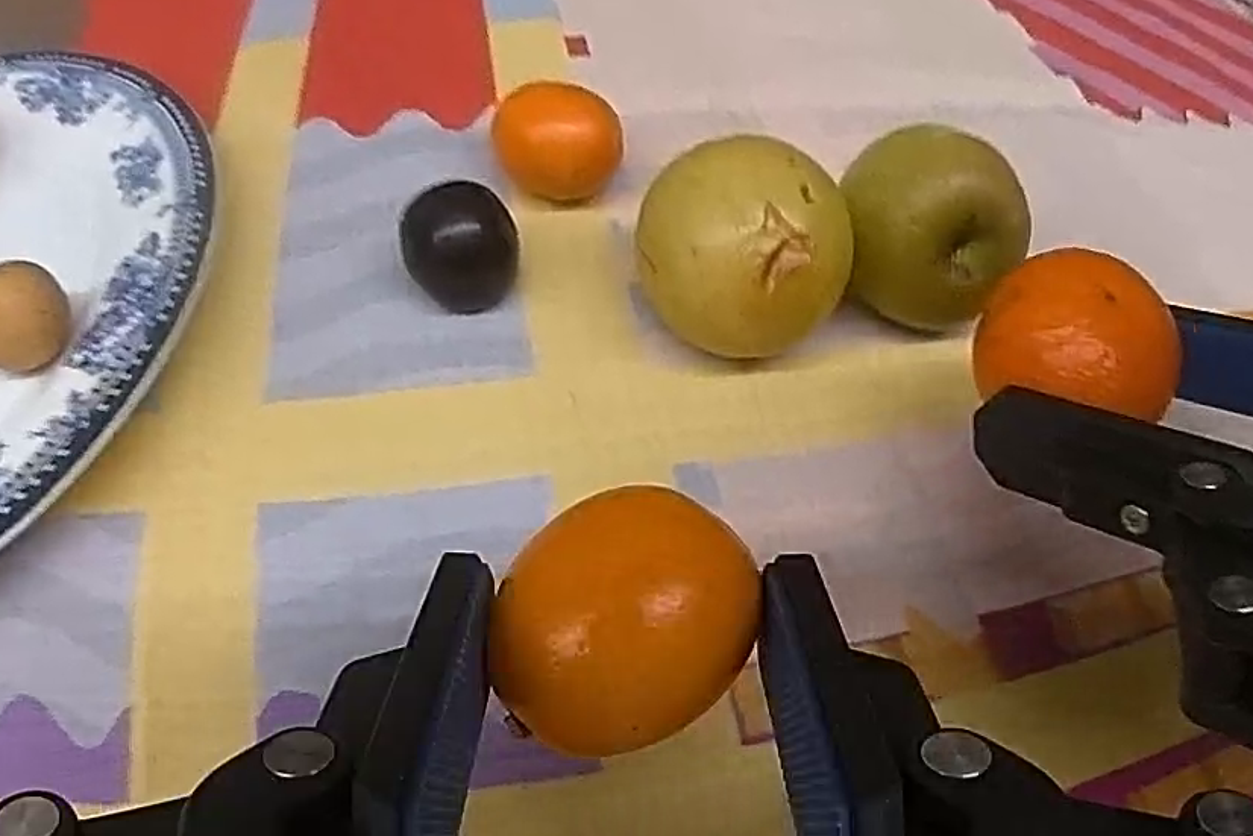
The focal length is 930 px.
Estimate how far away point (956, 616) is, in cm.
17.8
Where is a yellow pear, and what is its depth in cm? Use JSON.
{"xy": [744, 248], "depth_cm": 18.5}
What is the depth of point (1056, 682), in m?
0.169
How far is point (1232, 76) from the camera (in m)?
0.360
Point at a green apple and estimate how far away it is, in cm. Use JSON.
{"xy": [936, 240], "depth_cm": 20.1}
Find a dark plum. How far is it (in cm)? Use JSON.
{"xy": [458, 245], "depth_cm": 20.7}
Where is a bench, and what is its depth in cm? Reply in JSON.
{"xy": [789, 28], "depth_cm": 32.4}
